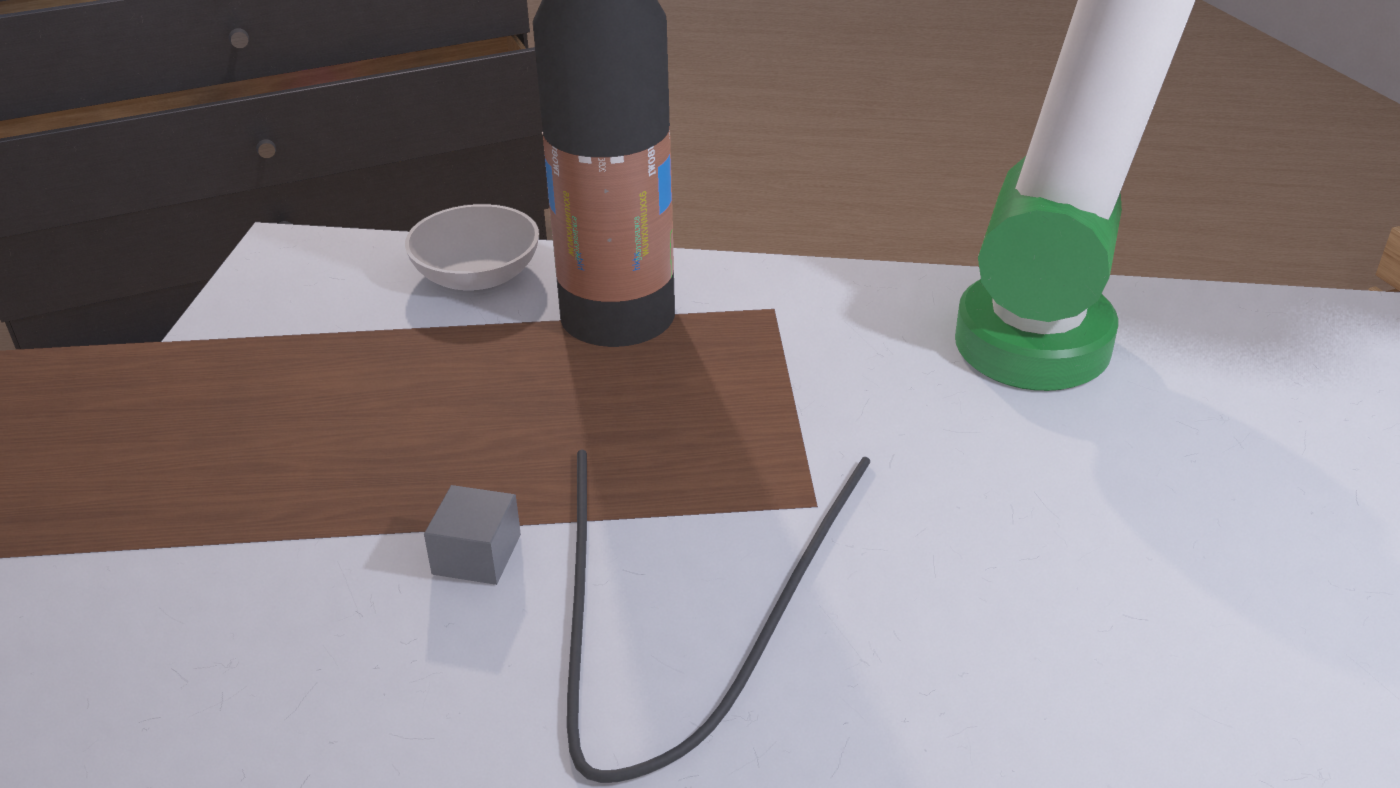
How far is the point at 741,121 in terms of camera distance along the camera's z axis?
3.21 metres

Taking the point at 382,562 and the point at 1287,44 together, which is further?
the point at 1287,44

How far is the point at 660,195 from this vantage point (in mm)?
924

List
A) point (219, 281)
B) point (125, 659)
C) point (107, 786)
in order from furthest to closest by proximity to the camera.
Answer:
point (219, 281), point (125, 659), point (107, 786)

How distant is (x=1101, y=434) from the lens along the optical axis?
35.14 inches

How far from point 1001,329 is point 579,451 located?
30.7 cm

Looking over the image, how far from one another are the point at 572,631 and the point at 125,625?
260mm

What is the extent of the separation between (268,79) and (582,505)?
1.51 m

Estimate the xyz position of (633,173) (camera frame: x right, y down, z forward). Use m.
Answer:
(-0.045, -0.149, 0.896)

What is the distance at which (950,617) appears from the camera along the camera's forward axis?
2.507 ft

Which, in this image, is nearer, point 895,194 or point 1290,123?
point 895,194

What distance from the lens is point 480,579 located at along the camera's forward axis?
788 millimetres

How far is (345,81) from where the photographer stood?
6.486 ft

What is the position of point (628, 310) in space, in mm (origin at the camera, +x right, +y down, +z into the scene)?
(-52, -60, 961)

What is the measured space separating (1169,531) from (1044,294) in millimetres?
178

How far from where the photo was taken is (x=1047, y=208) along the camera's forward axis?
2.812 feet

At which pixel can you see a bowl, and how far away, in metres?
(472,246), 1.083 metres

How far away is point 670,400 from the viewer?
0.93 m
